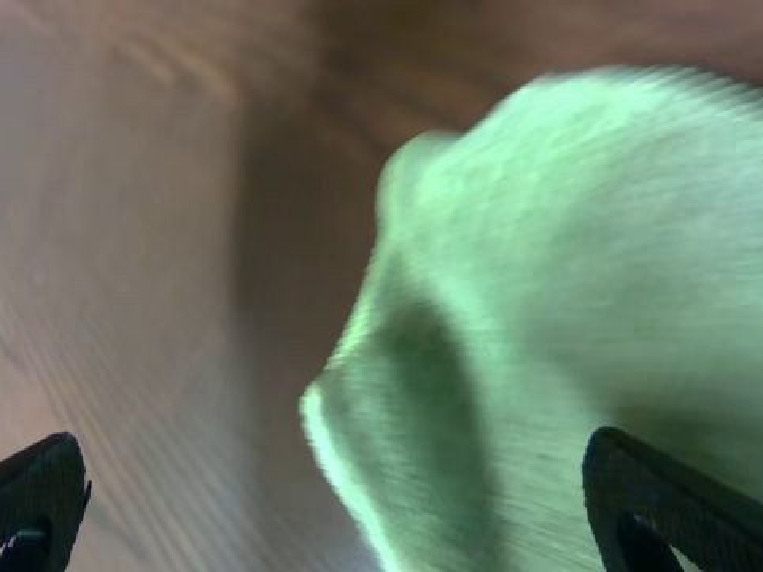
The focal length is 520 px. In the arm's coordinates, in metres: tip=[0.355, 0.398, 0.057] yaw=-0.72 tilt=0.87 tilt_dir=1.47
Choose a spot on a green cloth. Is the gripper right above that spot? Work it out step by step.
Green cloth: pixel (600, 291)
Spot straight below the gripper: (446, 453)
Error right in the picture ≈ 0.042 m
Error up in the picture ≈ 0.040 m
Picture right, in the arm's axes = (cos(yaw), sin(yaw)) = (cos(-0.72), sin(-0.72)) = (0.752, -0.659)
Picture up, in the arm's axes = (-sin(yaw), cos(yaw)) = (0.659, 0.752)
Move = error right × picture right + error up × picture up = 0.042 × (0.752, -0.659) + 0.040 × (0.659, 0.752) = (0.058, 0.002) m
Target = tip + move = (0.355, 0.398) + (0.058, 0.002) = (0.413, 0.400) m
Distance to move = √(0.058² + 0.002²) = 0.058 m
Lined up (within 0.02 m)? 0.058 ≥ 0.02, so no
